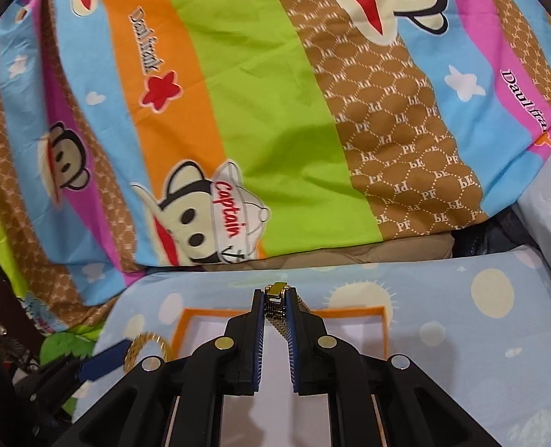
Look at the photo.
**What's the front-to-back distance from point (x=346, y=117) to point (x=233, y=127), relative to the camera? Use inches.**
~1.8 in

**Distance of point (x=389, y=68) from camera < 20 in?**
Yes

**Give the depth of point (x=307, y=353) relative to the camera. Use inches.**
~2.9 in

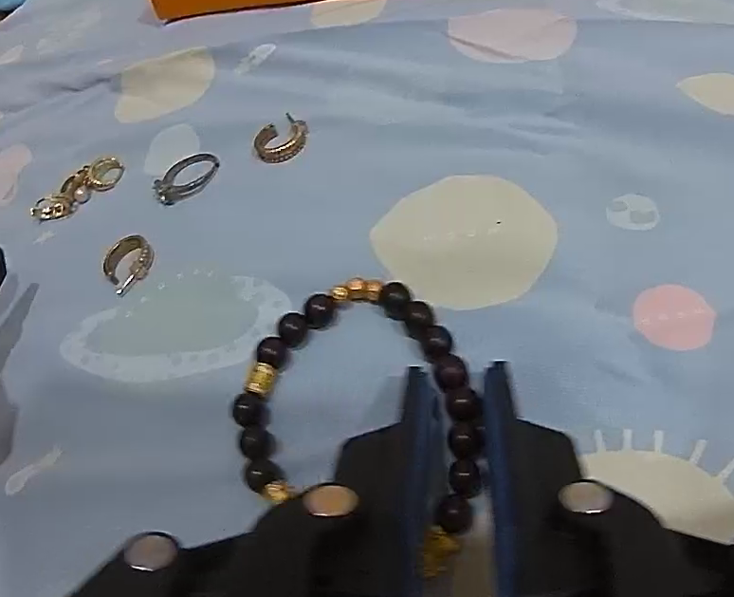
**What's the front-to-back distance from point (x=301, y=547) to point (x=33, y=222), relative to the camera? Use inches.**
~5.3 in

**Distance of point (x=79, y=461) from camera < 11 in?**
Yes

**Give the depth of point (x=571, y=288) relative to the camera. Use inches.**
~5.4 in

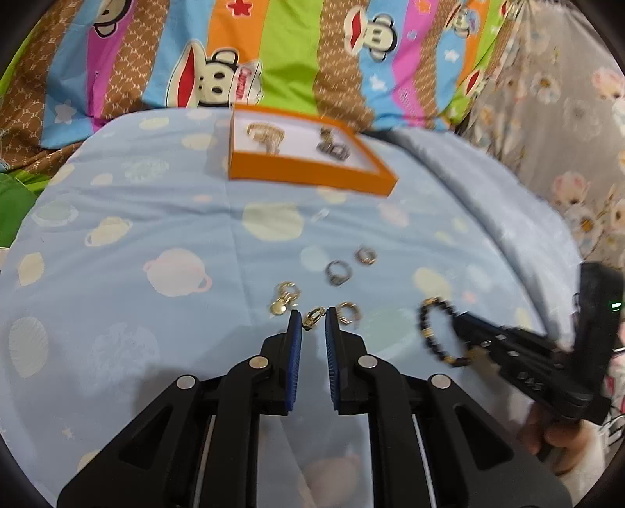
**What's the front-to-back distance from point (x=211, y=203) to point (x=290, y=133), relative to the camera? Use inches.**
~6.5 in

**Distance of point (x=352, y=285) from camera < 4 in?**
No

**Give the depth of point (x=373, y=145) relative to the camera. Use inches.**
~18.2 in

